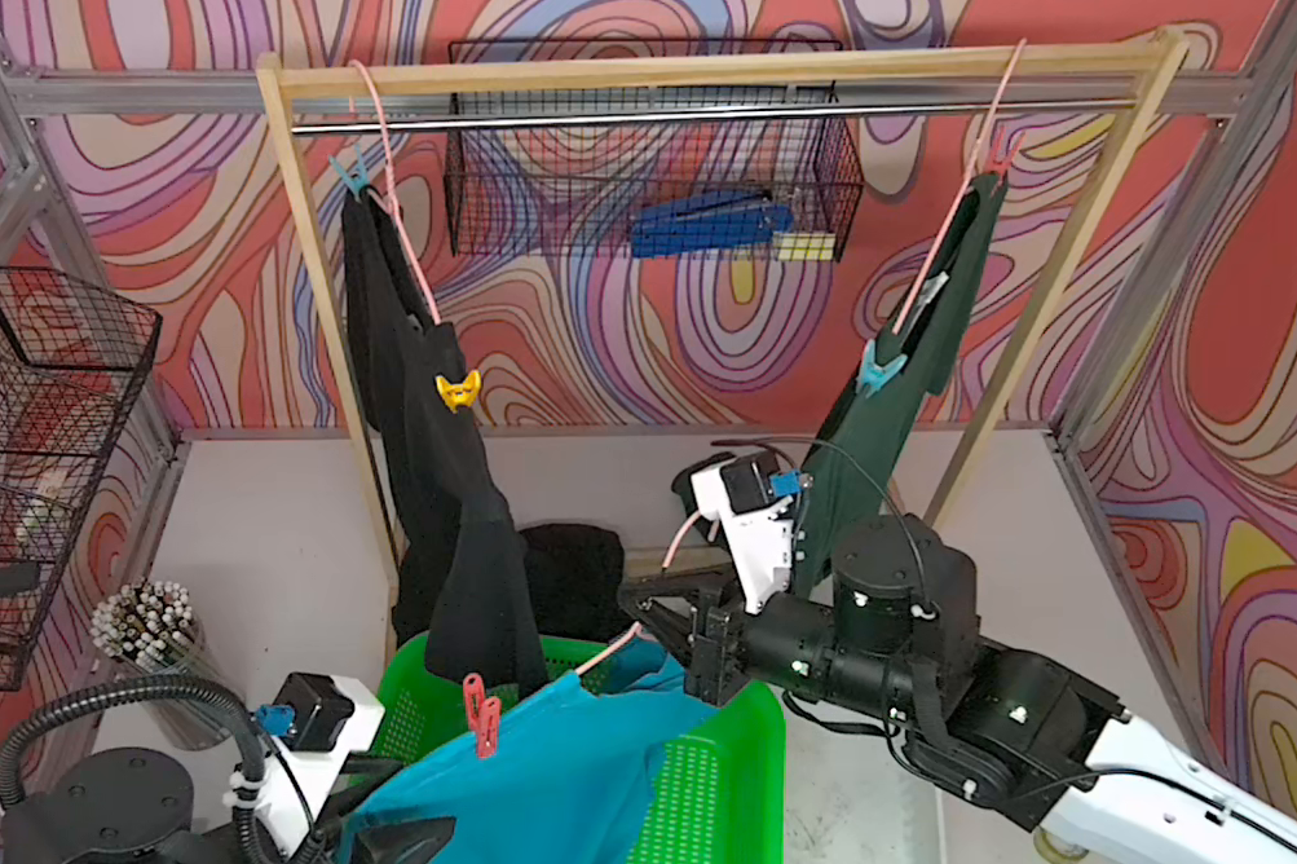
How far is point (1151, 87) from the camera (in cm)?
64.2
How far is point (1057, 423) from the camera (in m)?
1.254
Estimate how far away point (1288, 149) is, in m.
0.896
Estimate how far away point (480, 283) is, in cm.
110.7
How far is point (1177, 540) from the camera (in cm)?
105.4
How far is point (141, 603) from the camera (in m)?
0.836
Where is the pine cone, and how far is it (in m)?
(113, 621), 0.823 m
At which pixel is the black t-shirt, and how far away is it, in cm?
(472, 591), 68.1 cm
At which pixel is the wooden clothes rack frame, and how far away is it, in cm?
(282, 79), 60.6 cm
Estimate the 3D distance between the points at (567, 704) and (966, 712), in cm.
25.2
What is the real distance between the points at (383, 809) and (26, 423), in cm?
69.0
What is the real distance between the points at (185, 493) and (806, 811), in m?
0.826
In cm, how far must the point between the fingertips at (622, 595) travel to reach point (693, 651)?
7.0
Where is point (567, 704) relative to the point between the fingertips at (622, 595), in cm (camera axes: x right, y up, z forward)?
-3.8, -7.2, -1.2
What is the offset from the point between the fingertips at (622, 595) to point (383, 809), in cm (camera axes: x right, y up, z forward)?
-14.7, -12.1, -8.5
